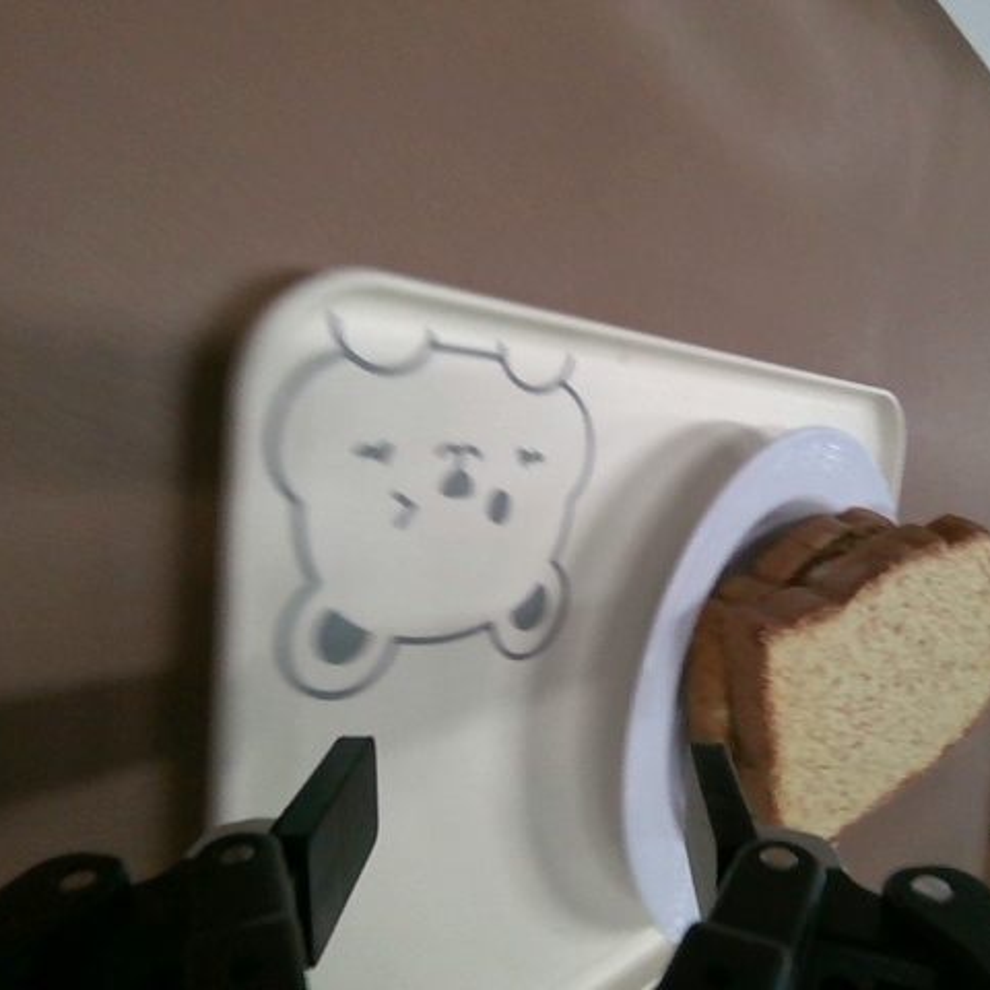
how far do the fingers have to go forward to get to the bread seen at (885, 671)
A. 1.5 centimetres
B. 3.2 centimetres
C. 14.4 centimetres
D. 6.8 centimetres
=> C
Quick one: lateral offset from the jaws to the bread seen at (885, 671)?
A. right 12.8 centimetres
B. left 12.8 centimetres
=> A
